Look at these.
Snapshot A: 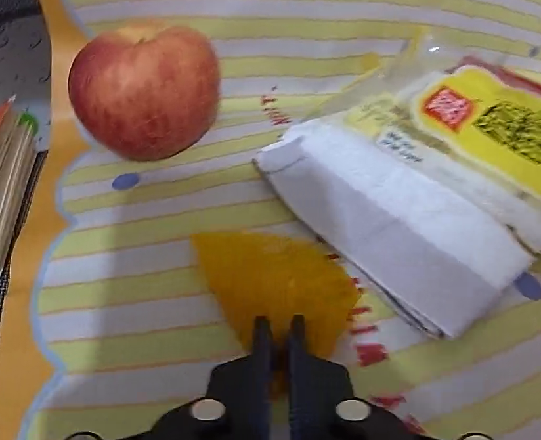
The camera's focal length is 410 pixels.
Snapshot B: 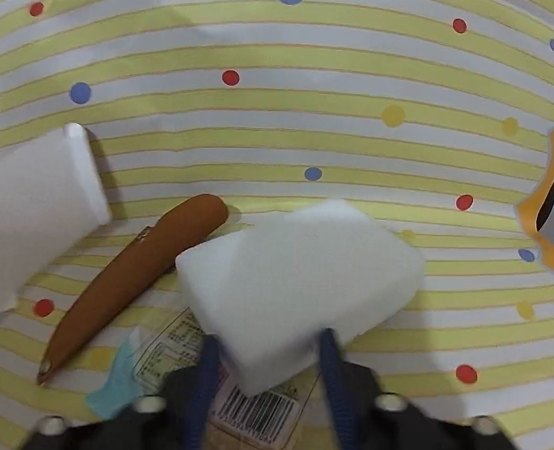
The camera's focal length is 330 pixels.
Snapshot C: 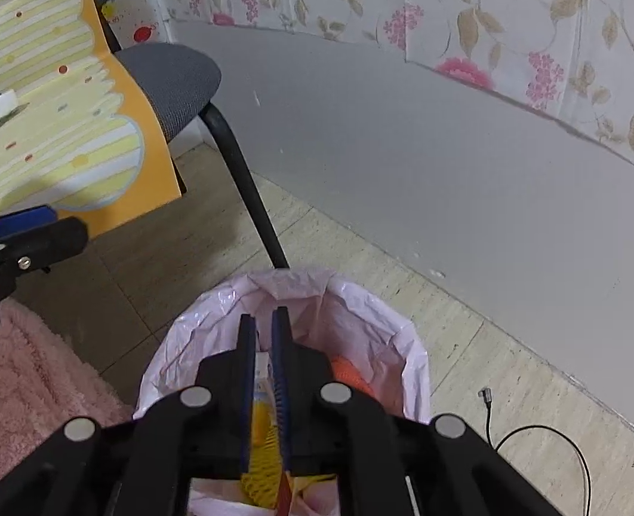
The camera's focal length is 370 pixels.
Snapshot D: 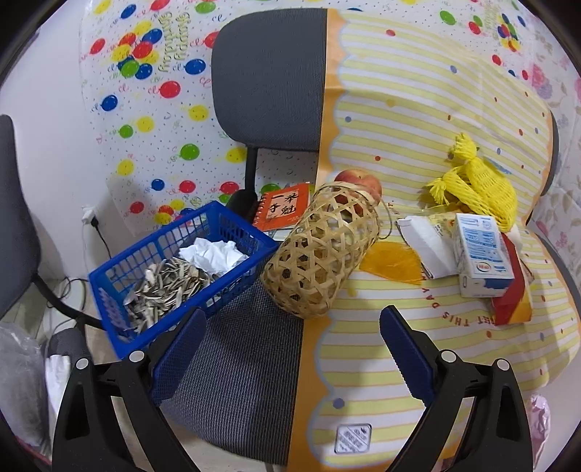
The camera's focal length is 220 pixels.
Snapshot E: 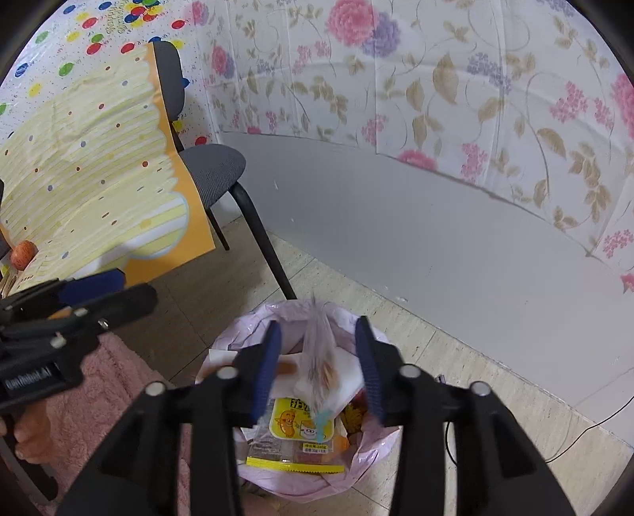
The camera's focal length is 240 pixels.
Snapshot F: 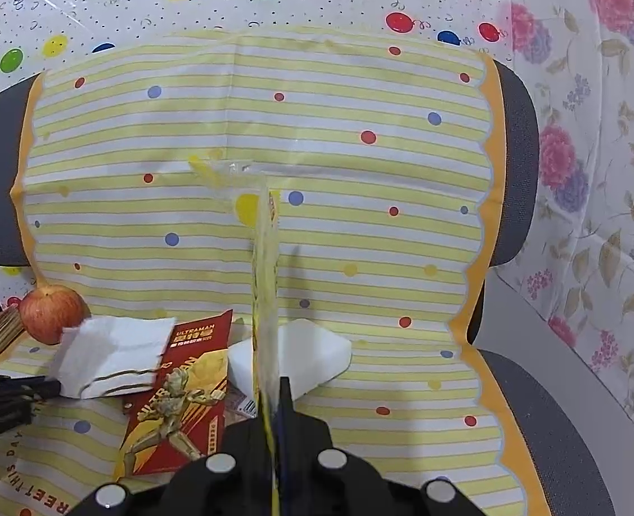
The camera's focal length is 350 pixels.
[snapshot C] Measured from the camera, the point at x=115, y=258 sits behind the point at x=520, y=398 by 9.2 inches.
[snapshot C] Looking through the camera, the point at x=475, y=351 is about 24.1 inches away.
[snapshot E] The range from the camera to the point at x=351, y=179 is 20.1 inches.
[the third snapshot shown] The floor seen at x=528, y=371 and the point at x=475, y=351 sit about 4.7 inches from each other.
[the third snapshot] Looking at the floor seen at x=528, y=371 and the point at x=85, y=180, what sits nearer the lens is the point at x=85, y=180.
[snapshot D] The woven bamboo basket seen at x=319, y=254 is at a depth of 7.2 inches.
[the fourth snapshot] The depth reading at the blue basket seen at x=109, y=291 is 6.6 inches.
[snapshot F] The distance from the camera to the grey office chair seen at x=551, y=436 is 9.2 inches.
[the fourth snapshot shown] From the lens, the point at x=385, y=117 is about 11.0 inches away.
